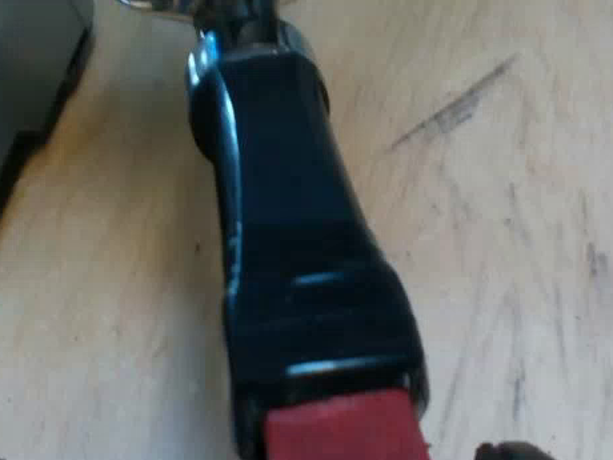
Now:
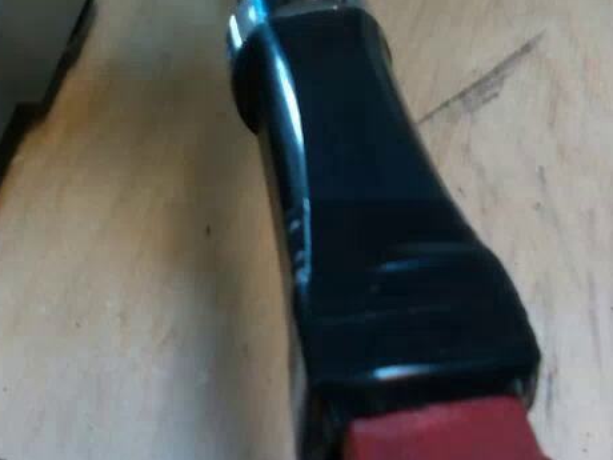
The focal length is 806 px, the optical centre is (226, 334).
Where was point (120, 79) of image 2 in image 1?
[116, 105]
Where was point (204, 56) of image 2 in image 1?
hidden
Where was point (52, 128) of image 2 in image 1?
[52, 153]
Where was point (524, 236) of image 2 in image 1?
[495, 250]
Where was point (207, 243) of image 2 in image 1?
[197, 260]
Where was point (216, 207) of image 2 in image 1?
[206, 226]
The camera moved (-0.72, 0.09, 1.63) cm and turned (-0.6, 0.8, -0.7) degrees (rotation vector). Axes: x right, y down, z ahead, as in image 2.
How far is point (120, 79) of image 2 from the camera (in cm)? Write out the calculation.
Match in image 1: (116, 105)
Lens distortion: small
With the camera's turn undone = (116, 105) rotated by (0.6, -0.8, 0.7) degrees = (107, 94)
Shift in y = 94 − 79 = 15 px
Pixels from centre = 94 − 334 = -240 px
Depth = (focal length × move down − pixels from centre × move ahead) ÷ shift = (806 × 0.09 − (-240) × 1.63) ÷ 15 = (72.54 − (-391.2)) ÷ 15 = 463.74 ÷ 15 = 30.9 cm
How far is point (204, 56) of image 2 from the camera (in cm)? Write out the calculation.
Match in image 1: hidden, so can't triangulate
Estimated depth ≈ 31.2 cm
